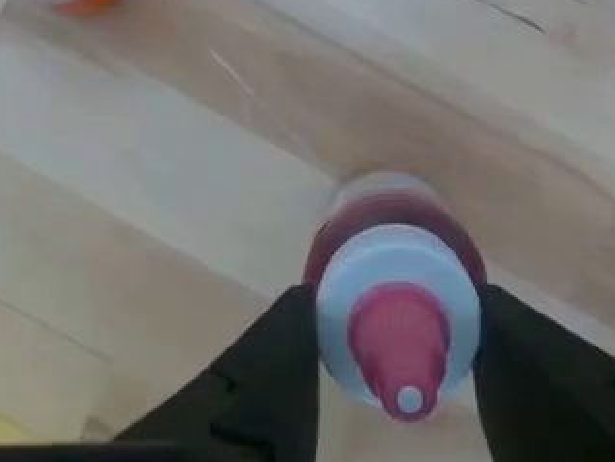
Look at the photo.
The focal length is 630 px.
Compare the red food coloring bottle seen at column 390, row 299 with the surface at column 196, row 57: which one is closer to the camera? red food coloring bottle seen at column 390, row 299
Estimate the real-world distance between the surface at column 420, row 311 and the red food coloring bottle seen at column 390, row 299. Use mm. 5
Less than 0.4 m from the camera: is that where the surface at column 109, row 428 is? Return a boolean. True
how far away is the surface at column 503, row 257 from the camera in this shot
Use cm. 19.0
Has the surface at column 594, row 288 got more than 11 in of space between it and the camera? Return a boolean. False
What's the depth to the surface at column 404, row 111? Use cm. 18.4
